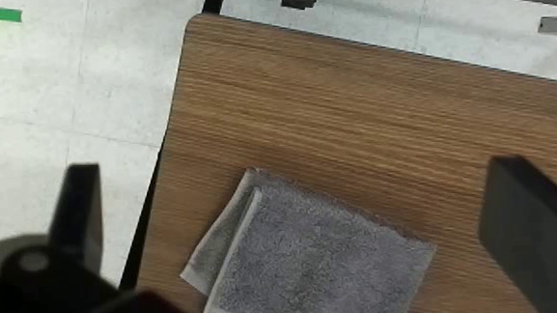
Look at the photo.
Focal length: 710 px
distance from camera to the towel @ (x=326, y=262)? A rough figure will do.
62 centimeters or so.
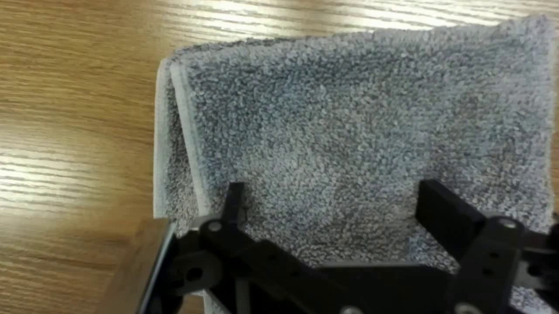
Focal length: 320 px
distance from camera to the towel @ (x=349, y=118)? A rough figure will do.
16 centimeters or so.
